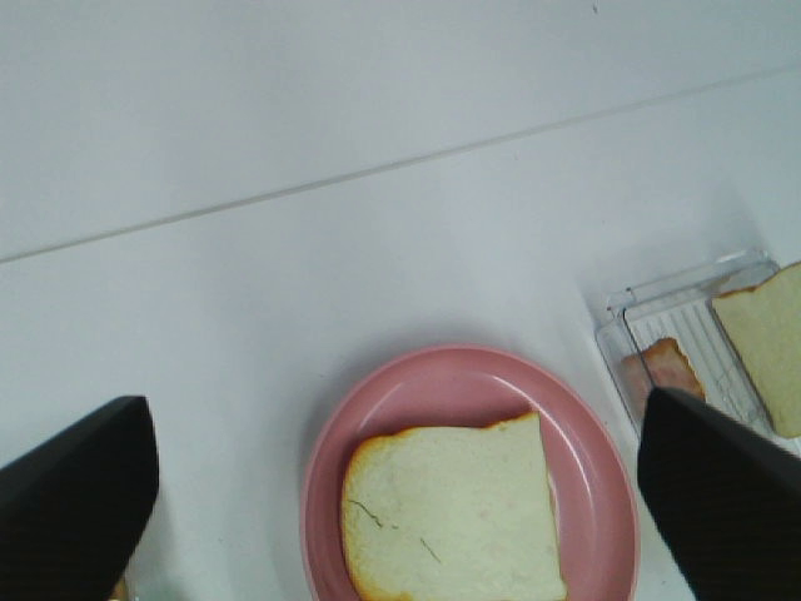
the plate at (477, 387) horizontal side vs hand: right
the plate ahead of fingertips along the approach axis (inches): 10.2
